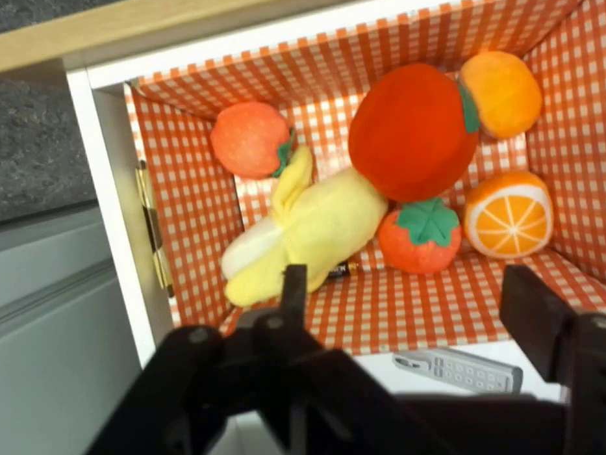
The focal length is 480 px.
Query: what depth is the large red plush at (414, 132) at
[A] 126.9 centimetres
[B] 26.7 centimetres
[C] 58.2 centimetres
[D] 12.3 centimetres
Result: B
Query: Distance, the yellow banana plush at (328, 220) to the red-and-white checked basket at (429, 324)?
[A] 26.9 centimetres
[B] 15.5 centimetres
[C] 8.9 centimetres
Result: C
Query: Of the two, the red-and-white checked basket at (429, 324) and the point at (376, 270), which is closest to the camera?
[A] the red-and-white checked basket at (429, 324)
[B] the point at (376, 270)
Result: A
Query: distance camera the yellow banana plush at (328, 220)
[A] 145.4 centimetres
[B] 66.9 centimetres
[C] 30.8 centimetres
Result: C
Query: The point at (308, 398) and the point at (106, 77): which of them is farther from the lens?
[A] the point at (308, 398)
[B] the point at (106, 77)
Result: B
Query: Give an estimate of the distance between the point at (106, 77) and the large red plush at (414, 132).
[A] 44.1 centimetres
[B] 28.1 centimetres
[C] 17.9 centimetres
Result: C
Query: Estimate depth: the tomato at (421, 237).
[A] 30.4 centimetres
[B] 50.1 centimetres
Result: A
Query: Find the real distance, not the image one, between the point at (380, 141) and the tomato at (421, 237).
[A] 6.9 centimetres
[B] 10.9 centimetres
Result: A
